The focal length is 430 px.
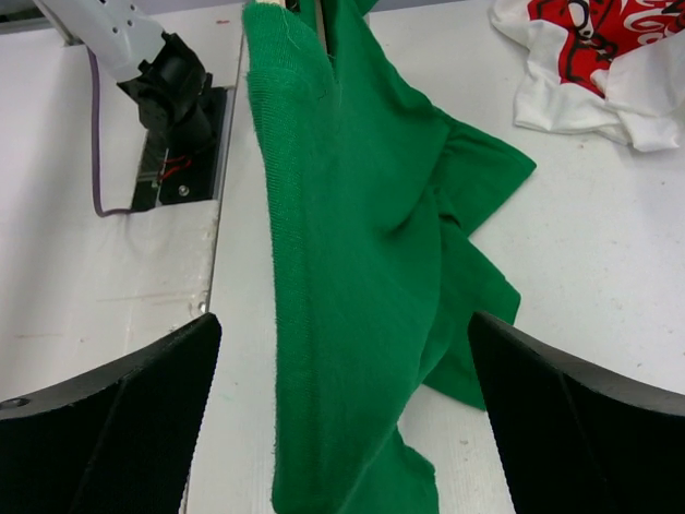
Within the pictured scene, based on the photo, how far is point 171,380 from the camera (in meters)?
0.110

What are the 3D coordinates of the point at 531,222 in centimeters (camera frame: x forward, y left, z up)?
(49.1, -21.9, 4.0)

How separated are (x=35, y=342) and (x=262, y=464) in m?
0.313

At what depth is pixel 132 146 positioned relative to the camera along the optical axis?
2.034ft

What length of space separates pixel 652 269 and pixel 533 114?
0.772ft

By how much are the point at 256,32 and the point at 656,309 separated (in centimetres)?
48.3

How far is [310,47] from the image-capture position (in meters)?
0.117

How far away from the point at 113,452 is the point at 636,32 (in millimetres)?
679

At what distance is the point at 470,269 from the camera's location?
1.526ft

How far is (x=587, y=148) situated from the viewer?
0.524 m

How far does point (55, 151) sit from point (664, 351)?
816 mm

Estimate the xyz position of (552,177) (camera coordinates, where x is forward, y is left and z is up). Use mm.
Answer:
(514, -254, 96)

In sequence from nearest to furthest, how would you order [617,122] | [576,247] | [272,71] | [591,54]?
[272,71] → [576,247] → [617,122] → [591,54]

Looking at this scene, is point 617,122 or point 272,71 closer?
point 272,71

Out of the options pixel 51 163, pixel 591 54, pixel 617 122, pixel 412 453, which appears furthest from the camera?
pixel 51 163

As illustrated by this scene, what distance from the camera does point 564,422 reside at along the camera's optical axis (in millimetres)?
85

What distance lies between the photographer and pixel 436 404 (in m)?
0.417

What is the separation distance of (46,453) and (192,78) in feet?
1.656

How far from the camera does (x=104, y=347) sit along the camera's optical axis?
1.598 feet

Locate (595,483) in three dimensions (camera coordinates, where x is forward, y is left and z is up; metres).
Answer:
(0.075, -0.045, -0.041)

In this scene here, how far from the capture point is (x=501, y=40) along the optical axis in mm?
625

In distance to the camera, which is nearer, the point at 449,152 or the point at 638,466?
the point at 638,466
